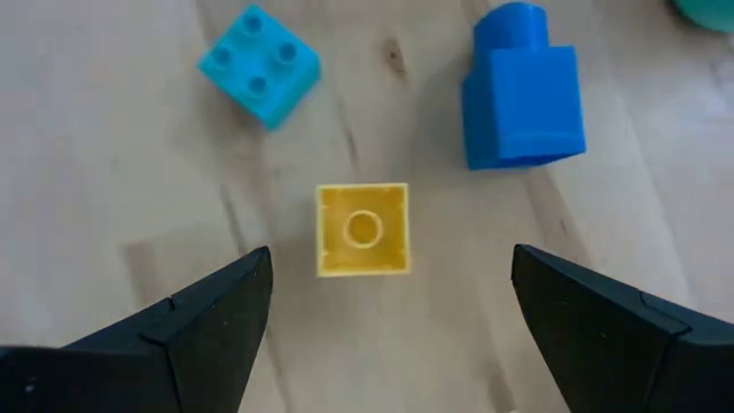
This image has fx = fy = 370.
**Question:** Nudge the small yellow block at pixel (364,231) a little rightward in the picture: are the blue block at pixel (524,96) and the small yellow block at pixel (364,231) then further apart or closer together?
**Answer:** closer together

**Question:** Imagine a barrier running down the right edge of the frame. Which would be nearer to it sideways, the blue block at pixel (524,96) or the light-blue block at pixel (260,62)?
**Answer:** the blue block

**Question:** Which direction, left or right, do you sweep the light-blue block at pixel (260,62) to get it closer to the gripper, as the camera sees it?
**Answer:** right

